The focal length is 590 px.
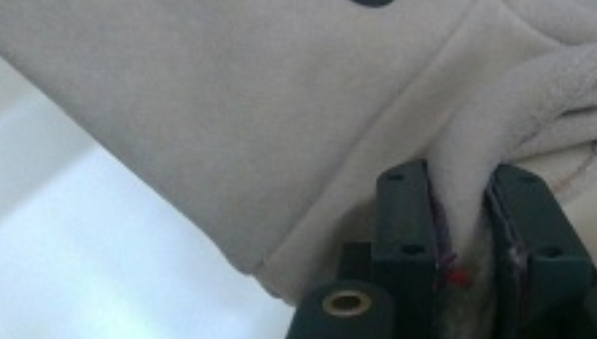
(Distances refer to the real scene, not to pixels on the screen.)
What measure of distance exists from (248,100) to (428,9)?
2.13 inches

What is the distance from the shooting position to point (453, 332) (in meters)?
0.09

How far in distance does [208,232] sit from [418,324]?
0.06 m

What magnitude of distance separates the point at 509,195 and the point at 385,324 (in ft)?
0.12

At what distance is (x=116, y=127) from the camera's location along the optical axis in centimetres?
13.8

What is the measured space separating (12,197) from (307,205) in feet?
0.65

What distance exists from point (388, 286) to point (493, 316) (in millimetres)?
21

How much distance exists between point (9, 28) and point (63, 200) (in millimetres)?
142

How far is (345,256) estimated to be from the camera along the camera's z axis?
3.74 inches

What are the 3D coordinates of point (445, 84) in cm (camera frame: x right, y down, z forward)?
(3.6, -2.0, 13.8)

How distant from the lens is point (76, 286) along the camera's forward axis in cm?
25.4

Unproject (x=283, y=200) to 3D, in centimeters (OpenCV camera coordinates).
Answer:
(-0.3, 0.7, 12.5)

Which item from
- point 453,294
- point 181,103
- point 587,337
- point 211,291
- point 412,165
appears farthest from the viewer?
point 211,291

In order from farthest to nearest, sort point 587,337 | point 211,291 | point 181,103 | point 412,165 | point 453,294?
1. point 211,291
2. point 181,103
3. point 412,165
4. point 453,294
5. point 587,337

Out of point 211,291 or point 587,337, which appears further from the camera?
point 211,291

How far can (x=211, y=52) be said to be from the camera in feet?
0.48

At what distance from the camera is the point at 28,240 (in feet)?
0.88

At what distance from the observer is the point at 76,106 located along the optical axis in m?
0.14

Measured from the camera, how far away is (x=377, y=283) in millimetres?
78

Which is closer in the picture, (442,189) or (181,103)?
(442,189)

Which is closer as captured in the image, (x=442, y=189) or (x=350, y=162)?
(x=442, y=189)

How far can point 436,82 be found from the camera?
139 millimetres

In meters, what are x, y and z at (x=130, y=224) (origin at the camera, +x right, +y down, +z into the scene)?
(-0.070, 0.024, 0.264)
